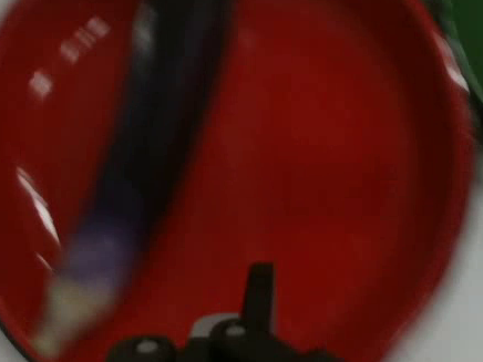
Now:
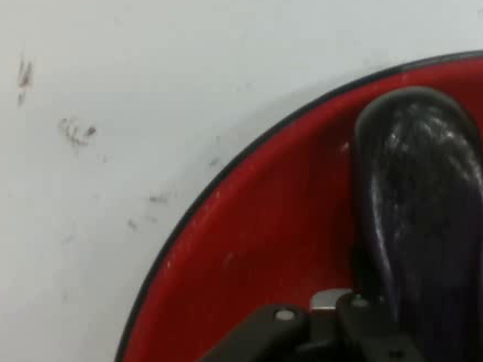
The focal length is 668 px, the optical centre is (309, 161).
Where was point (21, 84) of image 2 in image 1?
out of view
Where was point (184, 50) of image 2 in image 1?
out of view
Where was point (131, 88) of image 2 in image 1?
out of view
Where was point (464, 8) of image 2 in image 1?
out of view
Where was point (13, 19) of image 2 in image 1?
out of view
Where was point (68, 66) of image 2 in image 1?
out of view
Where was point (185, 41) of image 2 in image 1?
out of view
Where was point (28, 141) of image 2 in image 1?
out of view
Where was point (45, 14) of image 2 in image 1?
out of view
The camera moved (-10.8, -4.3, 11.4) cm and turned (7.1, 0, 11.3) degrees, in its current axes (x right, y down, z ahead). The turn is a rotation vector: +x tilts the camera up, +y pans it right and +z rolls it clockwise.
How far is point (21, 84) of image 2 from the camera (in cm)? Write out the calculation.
In image 1: out of view, so can't triangulate
Estimated depth ≈ 28.4 cm
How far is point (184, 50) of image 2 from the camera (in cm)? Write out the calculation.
In image 1: out of view, so can't triangulate
Estimated depth ≈ 27.7 cm
